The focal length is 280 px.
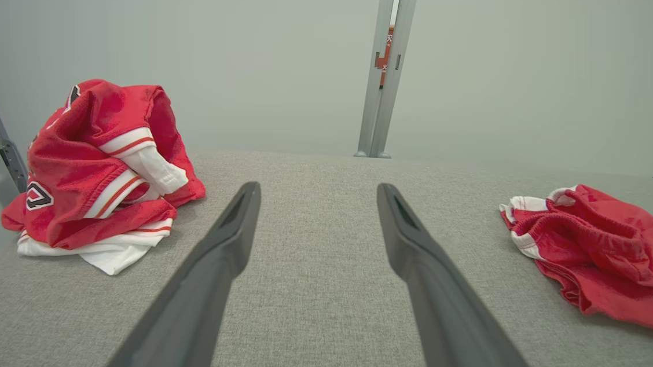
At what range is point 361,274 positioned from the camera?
25.4 cm

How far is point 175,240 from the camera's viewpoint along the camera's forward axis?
26.8 cm

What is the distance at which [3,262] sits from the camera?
0.236m

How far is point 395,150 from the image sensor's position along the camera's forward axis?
2.676ft

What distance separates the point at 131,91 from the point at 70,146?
0.286ft

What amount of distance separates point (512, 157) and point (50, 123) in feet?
3.256

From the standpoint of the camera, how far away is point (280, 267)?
0.252m

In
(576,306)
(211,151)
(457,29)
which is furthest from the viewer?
(457,29)

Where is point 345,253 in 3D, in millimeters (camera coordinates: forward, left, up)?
(272, -18, -66)

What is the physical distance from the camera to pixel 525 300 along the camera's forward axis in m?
0.246

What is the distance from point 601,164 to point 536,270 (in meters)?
0.897

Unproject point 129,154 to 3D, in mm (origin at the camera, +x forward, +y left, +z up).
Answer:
(237, 173, 26)

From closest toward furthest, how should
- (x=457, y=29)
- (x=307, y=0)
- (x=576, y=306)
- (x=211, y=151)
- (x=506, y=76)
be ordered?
1. (x=576, y=306)
2. (x=211, y=151)
3. (x=307, y=0)
4. (x=457, y=29)
5. (x=506, y=76)

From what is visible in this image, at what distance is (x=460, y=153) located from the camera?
827 mm

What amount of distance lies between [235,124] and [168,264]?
550 millimetres

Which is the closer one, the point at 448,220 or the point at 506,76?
the point at 448,220

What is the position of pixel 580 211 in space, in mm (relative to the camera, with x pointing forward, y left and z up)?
(274, -239, -27)

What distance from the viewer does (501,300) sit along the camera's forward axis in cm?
24.5

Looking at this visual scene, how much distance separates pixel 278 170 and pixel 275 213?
0.339ft

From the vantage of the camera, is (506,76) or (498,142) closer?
(506,76)

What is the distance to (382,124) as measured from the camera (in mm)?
774

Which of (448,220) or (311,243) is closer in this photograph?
(311,243)

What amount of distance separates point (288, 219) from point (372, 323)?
13.4 centimetres
